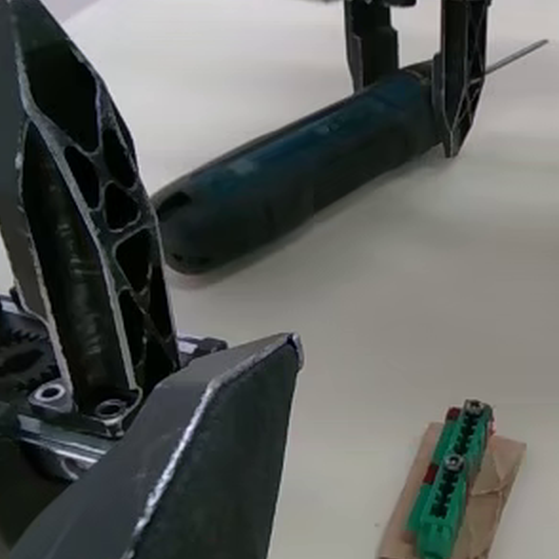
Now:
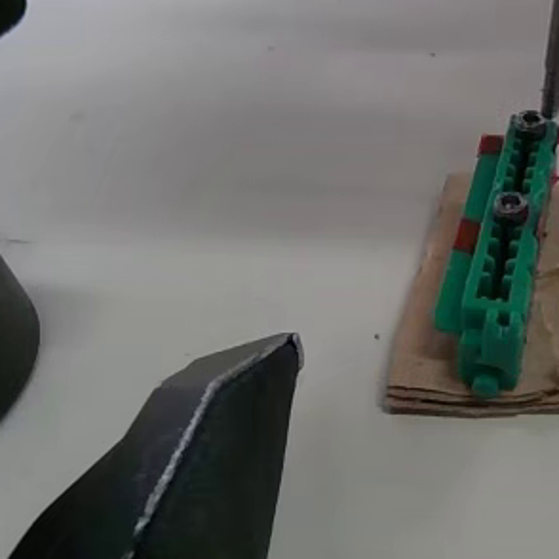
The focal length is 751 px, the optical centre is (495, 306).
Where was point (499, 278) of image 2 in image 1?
[442, 504]
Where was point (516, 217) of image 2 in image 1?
[456, 469]
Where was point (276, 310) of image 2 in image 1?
[323, 506]
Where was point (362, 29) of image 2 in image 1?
[390, 308]
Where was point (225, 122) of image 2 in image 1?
[300, 375]
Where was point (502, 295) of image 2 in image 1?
[442, 515]
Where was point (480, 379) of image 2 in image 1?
[427, 558]
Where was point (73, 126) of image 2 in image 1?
hidden
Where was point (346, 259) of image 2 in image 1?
[365, 476]
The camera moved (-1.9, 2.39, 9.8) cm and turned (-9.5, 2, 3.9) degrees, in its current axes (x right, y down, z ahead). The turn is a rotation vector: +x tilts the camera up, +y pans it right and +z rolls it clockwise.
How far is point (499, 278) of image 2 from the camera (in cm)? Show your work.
In image 1: (442, 504)
Lens distortion: small
Corrected for the turn = (442, 504) rotated by (9.5, -2, -3.9) degrees = (427, 380)
Parallax in y = 380 - 278 = 102 px
Pixels from centre = 380 - 306 = 74 px
Depth = (focal length × move down - pixels from centre × move ahead) / parallax = (751 × 2.39 - 74 × 9.8) / 102 = (1794.89 - 725.2) / 102 = 1069.69 / 102 = 10.5 cm
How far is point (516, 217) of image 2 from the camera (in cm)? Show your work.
In image 1: (456, 469)
Lens distortion: small
Corrected for the turn = (456, 469) rotated by (9.5, -2, -3.9) degrees = (438, 345)
Parallax in y = 345 - 217 = 128 px
Pixels from centre = 345 - 306 = 39 px
Depth = (focal length × move down - pixels from centre × move ahead) / parallax = (751 × 2.39 - 39 × 9.8) / 128 = (1794.89 - 382.2) / 128 = 1412.69 / 128 = 11.0 cm
